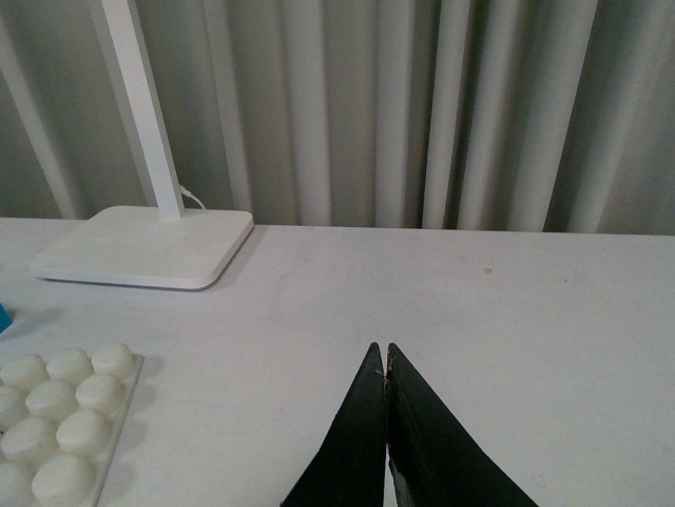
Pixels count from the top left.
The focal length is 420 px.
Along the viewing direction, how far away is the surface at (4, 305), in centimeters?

Measured from the camera, the surface at (4, 305) is 40.9 cm away.

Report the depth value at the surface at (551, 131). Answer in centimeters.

The surface at (551, 131) appears at a camera distance of 47.6 cm.

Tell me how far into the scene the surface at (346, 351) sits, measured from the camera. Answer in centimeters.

Judging by eye, the surface at (346, 351) is 34.9 cm from the camera.

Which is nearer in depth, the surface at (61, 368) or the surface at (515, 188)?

Between the surface at (61, 368) and the surface at (515, 188), the lens is nearest to the surface at (61, 368).

